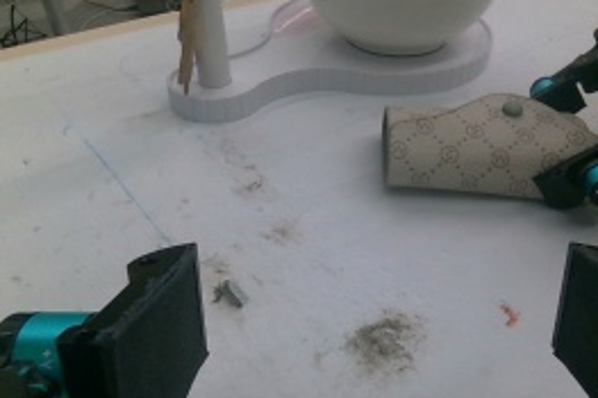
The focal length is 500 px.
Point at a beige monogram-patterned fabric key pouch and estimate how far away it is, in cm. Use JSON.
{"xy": [478, 148], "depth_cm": 23.9}
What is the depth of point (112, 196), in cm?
24.6
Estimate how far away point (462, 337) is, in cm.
19.5
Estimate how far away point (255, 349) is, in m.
0.187
